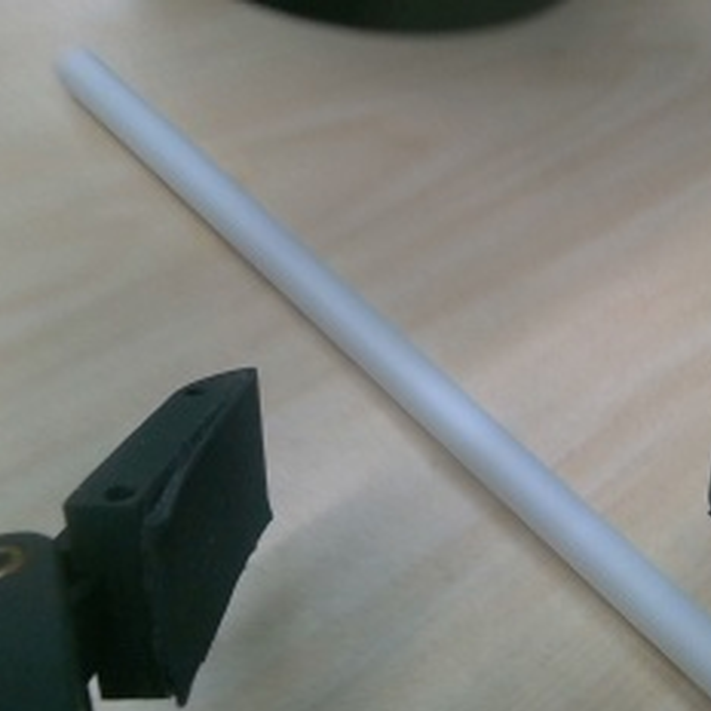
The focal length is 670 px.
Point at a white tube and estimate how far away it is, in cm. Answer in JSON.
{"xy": [421, 387], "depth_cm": 15.5}
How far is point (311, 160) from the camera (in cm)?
18.9
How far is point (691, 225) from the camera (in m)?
0.201
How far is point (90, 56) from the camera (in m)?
0.187
